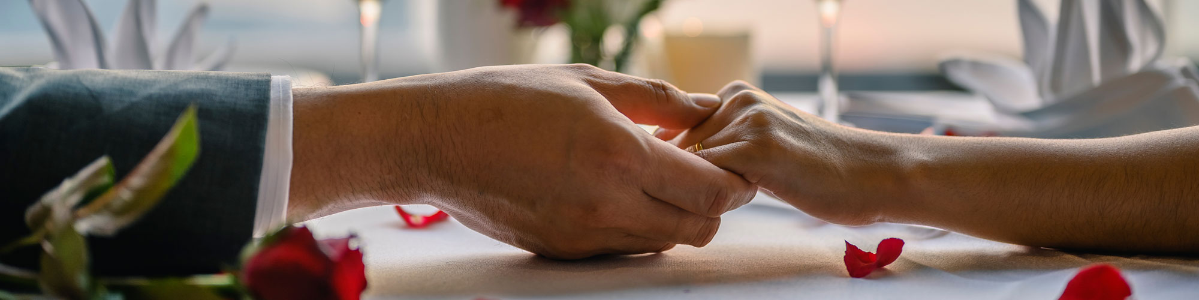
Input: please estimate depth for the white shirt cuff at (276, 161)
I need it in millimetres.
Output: ~568 millimetres.
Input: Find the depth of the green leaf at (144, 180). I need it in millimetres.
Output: ~379 millimetres.
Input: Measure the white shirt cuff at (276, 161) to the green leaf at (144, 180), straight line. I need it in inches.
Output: ~7.5 inches.
